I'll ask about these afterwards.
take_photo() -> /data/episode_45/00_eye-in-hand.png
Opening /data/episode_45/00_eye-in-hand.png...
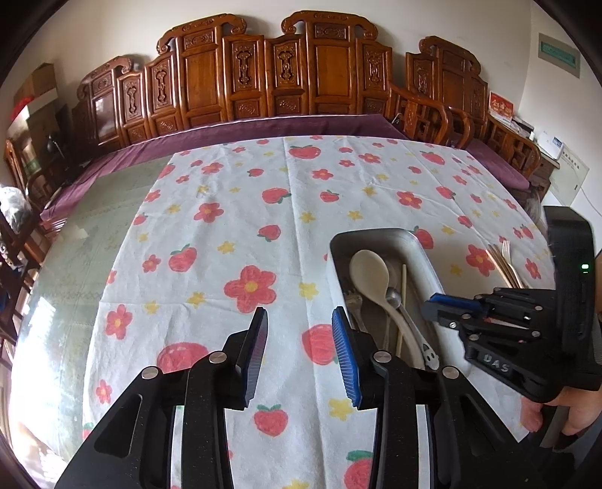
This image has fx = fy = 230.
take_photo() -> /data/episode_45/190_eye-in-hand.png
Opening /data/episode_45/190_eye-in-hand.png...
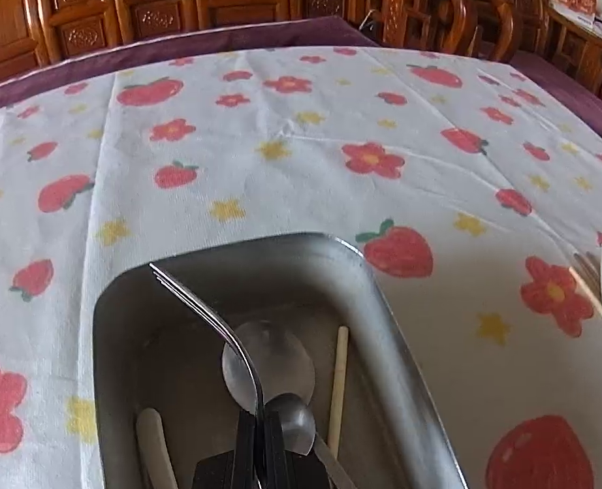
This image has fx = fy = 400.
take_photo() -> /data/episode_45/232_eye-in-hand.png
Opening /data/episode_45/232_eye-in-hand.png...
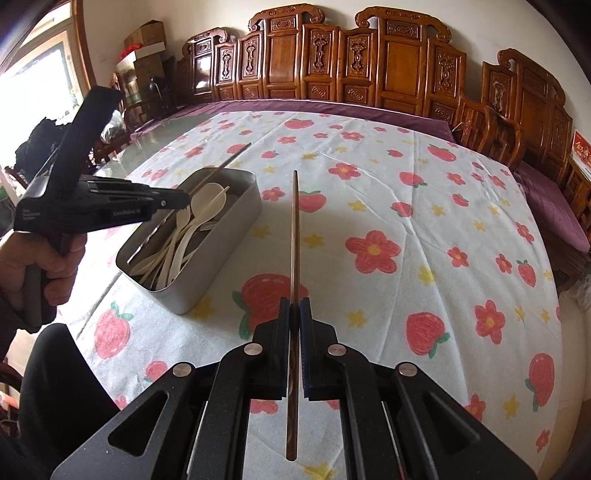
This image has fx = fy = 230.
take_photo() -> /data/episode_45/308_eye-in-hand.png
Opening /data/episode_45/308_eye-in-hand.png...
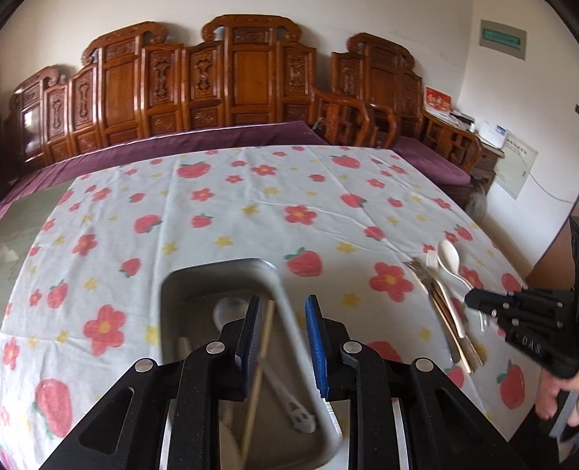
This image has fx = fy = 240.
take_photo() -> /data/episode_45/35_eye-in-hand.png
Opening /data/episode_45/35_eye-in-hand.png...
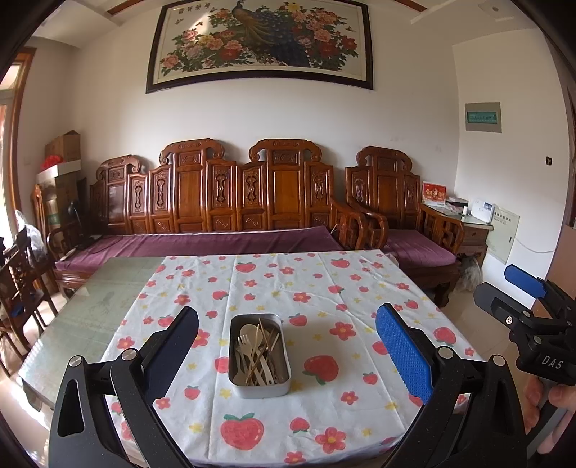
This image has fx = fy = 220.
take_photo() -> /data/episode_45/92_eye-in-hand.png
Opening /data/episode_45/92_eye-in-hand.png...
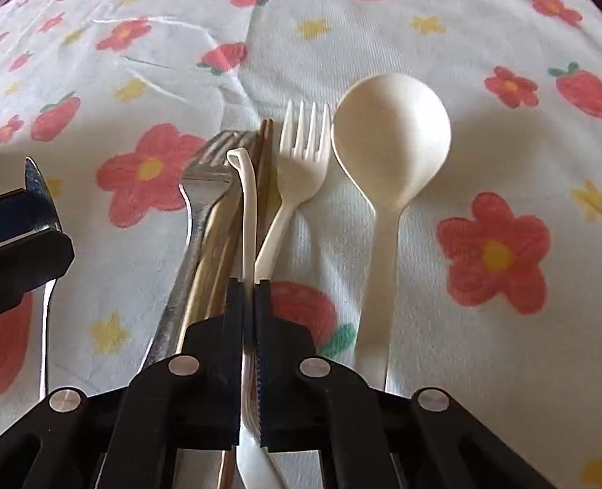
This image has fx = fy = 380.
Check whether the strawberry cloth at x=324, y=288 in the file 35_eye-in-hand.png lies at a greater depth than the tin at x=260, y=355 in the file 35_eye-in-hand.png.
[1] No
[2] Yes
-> [2] Yes
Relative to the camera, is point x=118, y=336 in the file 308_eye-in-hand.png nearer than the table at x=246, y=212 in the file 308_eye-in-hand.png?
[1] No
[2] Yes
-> [2] Yes
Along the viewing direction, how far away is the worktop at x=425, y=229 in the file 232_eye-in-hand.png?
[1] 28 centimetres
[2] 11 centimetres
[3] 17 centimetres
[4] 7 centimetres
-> [1] 28 centimetres
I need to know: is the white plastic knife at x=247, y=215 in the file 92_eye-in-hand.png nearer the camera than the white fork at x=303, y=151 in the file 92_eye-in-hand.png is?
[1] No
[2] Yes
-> [2] Yes
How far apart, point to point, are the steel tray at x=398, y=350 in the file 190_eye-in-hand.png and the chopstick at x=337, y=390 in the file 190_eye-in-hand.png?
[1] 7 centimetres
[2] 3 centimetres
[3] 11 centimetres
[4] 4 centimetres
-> [4] 4 centimetres
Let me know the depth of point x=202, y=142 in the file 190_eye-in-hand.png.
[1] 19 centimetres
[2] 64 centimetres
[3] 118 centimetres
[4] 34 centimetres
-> [4] 34 centimetres
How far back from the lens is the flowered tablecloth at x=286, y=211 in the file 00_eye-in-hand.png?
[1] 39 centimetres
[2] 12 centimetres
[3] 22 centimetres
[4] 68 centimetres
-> [1] 39 centimetres
